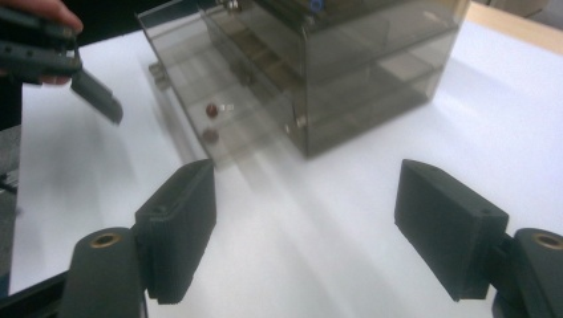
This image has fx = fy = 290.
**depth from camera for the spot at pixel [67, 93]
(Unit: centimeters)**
Around 31.8 cm.

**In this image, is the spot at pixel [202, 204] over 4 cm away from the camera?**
yep

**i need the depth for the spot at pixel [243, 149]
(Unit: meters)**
The spot at pixel [243, 149] sits about 0.196 m away.

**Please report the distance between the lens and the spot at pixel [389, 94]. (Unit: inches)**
8.8 in or so.

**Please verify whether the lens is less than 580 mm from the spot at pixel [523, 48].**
yep

